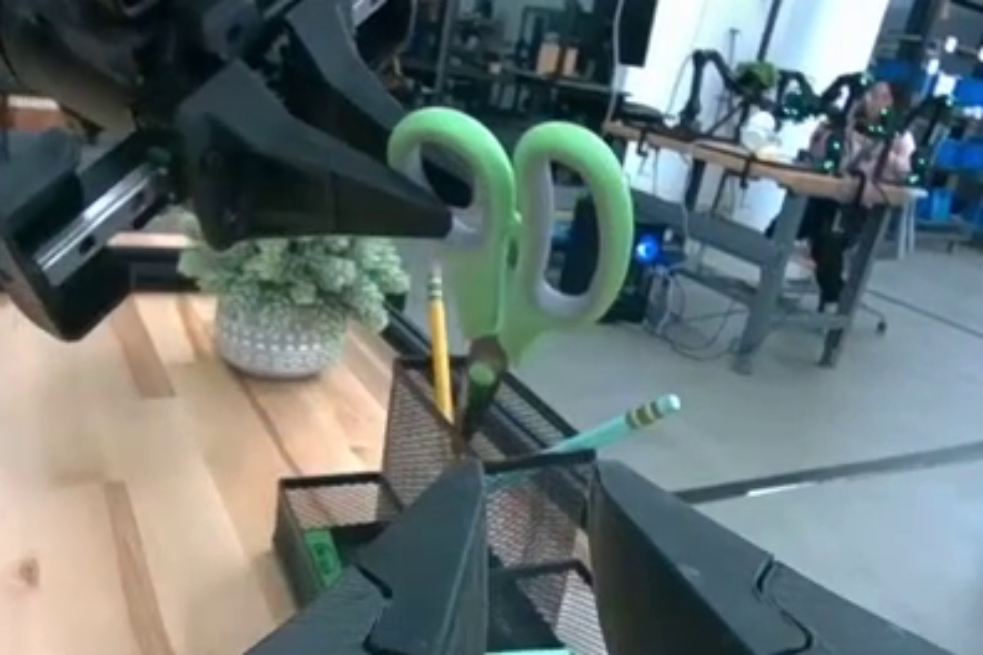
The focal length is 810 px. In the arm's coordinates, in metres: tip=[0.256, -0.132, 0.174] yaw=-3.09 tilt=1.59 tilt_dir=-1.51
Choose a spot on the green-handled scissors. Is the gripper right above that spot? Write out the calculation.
Green-handled scissors: at (517, 308)
Spot straight below the gripper: below the picture
Offset right in the picture ~ 0.002 m
Offset up in the picture ~ 0.137 m
Picture right, in the arm's axes = (cos(yaw), sin(yaw)) = (cos(-3.09), sin(-3.09)) = (-0.999, -0.052)
Picture up, in the arm's axes = (-sin(yaw), cos(yaw)) = (0.052, -0.999)
Move = offset right * picture right + offset up * picture up = 0.002 * (-0.999, -0.052) + 0.137 * (0.052, -0.999) = (0.005, -0.137) m
New position = tip + move = (0.256, -0.132) + (0.005, -0.137) = (0.261, -0.269) m
Length of the move = sqrt(0.005**2 + (-0.137)**2) = 0.137 m
Lined up (within 0.02 m)? 0.137 >= 0.02, so no
